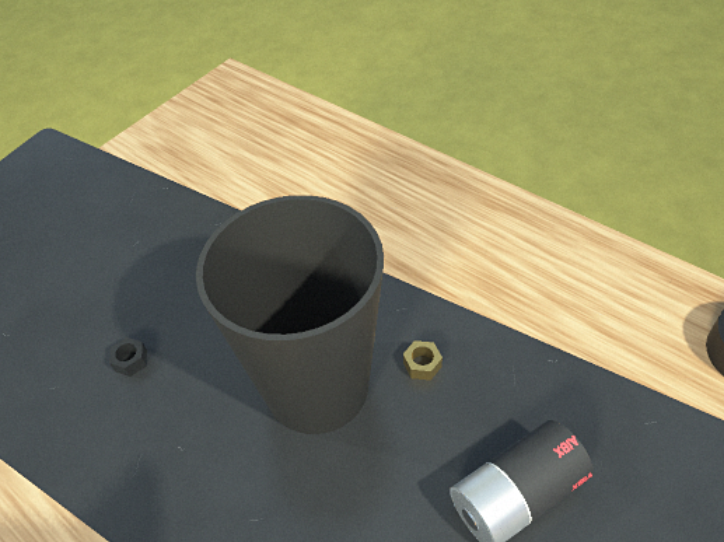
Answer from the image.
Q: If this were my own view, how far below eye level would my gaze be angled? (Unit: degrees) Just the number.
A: 51
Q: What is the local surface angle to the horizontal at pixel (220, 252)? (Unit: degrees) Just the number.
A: 83
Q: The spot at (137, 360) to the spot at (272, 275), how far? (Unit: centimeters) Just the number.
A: 10.6
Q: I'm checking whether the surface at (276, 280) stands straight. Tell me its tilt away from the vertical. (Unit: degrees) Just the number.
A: 7
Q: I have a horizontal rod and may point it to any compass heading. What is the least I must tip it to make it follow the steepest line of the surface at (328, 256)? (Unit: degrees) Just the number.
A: 83
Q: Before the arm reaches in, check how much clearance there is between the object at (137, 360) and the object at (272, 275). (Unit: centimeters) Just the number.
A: 7.4
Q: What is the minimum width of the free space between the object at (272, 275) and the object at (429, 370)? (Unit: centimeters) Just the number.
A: 2.1
